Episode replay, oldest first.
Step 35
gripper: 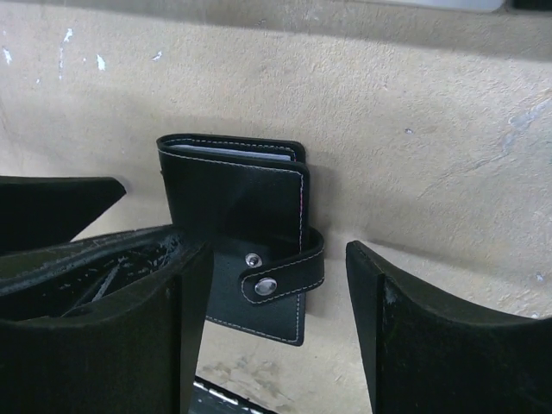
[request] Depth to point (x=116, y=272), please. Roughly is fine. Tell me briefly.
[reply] About 13 centimetres.
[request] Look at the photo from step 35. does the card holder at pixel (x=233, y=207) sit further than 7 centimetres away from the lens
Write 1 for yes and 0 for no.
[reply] 1
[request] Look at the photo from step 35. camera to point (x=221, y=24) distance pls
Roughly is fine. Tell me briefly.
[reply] 14 centimetres.
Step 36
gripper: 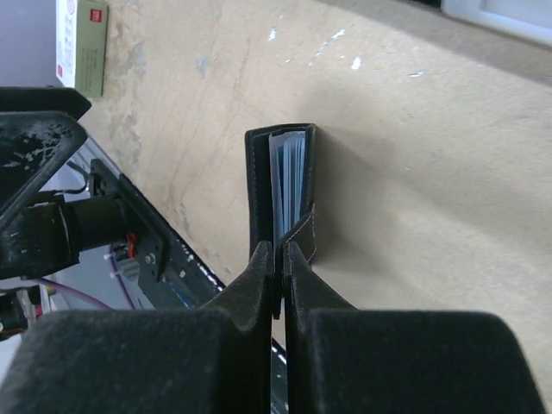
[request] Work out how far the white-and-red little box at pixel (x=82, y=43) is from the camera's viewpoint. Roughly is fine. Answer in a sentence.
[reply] The camera is 38 centimetres from the white-and-red little box at pixel (x=82, y=43).
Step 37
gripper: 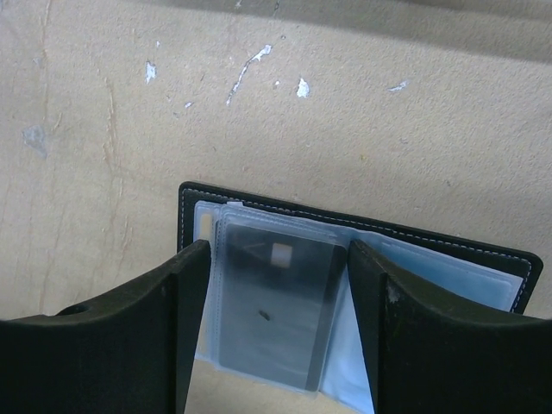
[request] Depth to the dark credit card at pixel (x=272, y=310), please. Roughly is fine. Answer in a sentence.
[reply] Its depth is about 16 centimetres.
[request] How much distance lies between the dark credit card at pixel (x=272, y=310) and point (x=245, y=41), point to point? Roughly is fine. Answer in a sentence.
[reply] I get 12 centimetres.
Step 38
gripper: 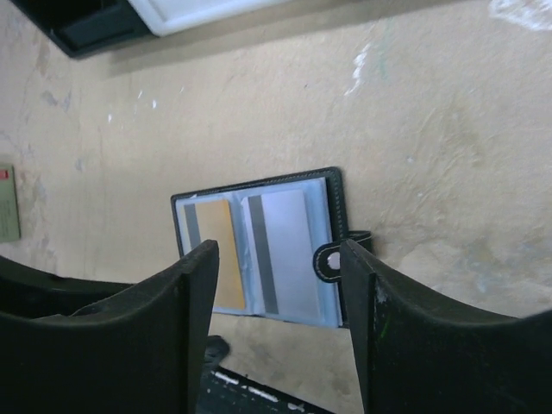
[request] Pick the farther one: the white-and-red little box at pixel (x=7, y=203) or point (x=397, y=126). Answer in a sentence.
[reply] The white-and-red little box at pixel (x=7, y=203) is further away.
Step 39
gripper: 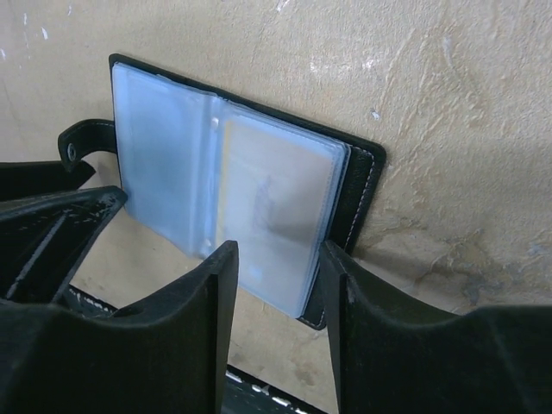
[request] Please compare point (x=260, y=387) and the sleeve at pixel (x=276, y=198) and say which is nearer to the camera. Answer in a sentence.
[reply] Pretty sure it's the sleeve at pixel (x=276, y=198).
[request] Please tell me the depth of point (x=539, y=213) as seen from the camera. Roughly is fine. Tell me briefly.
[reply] Roughly 11 centimetres.
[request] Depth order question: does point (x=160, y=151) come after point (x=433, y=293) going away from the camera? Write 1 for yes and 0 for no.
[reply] 1
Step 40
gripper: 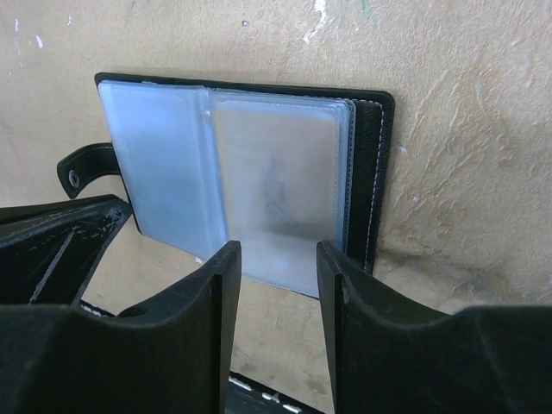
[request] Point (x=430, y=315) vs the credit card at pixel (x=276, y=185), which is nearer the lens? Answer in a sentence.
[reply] Point (x=430, y=315) is closer.
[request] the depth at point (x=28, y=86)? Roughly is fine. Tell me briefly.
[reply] Approximately 23 centimetres.
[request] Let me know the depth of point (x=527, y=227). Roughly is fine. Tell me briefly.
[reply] 11 centimetres.
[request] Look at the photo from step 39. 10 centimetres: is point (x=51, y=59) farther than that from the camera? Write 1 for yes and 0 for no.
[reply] 1
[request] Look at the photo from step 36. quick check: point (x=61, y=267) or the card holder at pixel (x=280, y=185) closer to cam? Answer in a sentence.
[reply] Pretty sure it's the card holder at pixel (x=280, y=185).
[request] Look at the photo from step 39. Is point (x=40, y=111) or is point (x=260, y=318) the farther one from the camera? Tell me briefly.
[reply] Point (x=40, y=111), I'd say.
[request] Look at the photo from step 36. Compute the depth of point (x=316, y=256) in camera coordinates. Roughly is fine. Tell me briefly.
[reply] Estimated at 25 centimetres.
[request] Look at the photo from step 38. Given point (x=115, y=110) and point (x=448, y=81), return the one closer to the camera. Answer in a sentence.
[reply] It's point (x=448, y=81).
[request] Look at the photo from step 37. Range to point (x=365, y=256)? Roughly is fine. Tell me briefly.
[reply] Roughly 13 centimetres.
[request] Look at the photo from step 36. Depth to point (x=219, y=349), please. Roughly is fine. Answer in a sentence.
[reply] The depth is 3 centimetres.
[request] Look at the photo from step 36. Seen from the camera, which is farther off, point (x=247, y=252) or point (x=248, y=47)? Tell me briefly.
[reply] Point (x=247, y=252).
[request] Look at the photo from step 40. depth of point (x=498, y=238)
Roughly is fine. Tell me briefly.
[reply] About 12 centimetres from the camera.
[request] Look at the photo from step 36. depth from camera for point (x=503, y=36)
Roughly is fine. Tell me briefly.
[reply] 15 centimetres from the camera.
